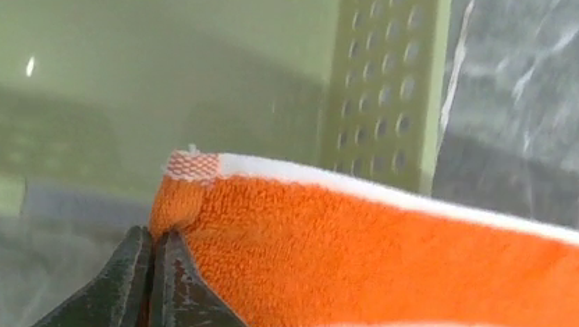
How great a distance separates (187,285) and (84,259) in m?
0.179

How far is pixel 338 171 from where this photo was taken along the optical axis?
28.9cm

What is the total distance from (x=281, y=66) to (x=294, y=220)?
0.498 feet

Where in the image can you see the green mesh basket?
(152, 71)

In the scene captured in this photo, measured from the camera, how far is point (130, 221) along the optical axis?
0.644 ft

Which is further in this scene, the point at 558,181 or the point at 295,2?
the point at 558,181

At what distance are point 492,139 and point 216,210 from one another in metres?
0.240

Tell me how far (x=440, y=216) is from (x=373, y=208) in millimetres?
30

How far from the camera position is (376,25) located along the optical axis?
11.14 inches

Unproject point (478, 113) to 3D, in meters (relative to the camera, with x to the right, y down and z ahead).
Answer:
(0.100, -0.027, 0.350)

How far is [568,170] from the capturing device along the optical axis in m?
0.369

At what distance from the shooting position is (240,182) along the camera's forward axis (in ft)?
0.493

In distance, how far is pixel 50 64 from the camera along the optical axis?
0.261 m

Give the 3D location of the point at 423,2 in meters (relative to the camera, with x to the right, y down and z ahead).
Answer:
(0.052, -0.064, 0.253)

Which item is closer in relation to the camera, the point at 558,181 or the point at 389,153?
the point at 389,153

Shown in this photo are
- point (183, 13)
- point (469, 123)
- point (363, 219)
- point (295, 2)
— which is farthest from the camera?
point (469, 123)

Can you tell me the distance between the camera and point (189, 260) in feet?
0.387

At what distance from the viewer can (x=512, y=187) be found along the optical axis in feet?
1.161
